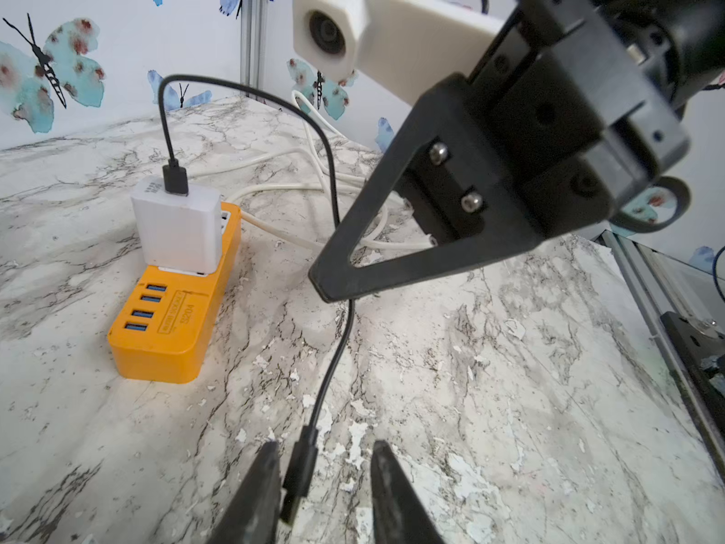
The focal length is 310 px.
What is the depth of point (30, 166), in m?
0.319
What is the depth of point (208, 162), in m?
0.405
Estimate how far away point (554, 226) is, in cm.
9.7
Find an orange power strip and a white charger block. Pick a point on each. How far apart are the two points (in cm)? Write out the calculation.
Orange power strip: at (160, 331), depth: about 18.5 cm
White charger block: at (178, 221), depth: about 19.6 cm
Gap in the image plane: about 6.4 cm
Depth gap = 19.6 - 18.5 = 1.1 cm
Total distance = sqrt(gap in the image plane^2 + depth gap^2) = sqrt(6.4^2 + 1.1^2) = 6.5 cm
